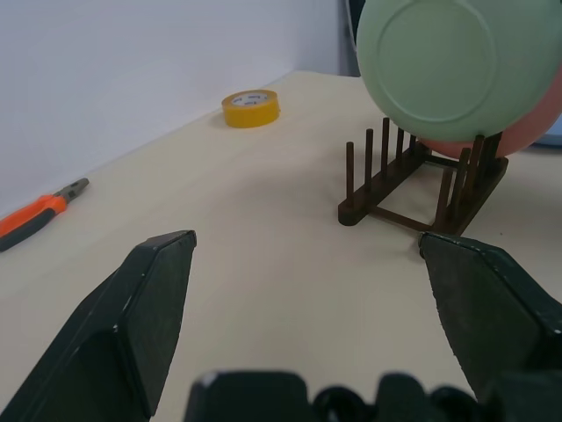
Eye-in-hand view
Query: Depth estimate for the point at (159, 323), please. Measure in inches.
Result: 2.9
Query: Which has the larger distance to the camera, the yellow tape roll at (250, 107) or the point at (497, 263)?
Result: yellow tape roll at (250, 107)
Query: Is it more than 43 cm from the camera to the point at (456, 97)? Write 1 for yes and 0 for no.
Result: 0
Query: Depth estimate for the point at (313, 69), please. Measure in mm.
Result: 934
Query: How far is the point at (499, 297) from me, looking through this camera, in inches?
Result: 2.7
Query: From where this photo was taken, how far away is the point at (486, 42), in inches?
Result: 10.2
